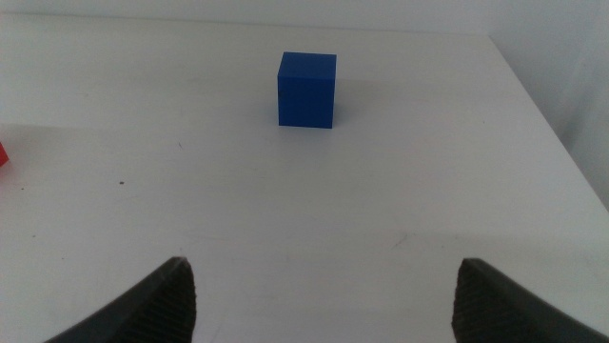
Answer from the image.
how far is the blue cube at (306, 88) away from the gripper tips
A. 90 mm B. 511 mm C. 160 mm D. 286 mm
D. 286 mm

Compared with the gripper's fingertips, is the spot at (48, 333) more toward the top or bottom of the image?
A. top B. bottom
B. bottom

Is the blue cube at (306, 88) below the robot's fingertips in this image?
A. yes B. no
B. no

